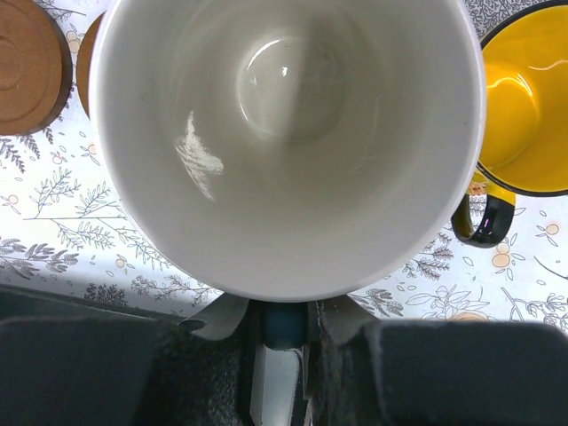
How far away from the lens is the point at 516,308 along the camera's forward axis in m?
0.269

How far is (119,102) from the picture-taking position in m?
0.076

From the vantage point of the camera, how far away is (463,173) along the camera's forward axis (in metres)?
0.075

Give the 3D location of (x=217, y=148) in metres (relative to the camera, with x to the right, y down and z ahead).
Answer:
(-0.022, -0.022, 0.113)

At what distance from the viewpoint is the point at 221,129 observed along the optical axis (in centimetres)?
11.5

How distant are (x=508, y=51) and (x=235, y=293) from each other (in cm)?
22.6

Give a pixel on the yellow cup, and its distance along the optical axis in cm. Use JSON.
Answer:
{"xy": [519, 98], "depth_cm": 23.1}

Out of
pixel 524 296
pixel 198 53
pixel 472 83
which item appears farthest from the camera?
pixel 524 296

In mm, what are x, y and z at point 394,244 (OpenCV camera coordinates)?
(26, 7, 83)

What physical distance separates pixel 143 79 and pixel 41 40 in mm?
254

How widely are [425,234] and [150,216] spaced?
0.210 ft

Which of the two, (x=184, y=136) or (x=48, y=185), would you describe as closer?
(x=184, y=136)

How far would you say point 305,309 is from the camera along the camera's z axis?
9.9 cm

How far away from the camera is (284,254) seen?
0.094m

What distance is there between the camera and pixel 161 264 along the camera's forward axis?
292 mm

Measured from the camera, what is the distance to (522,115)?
0.232 metres

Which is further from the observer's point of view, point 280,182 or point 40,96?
point 40,96

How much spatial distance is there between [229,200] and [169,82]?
36 mm
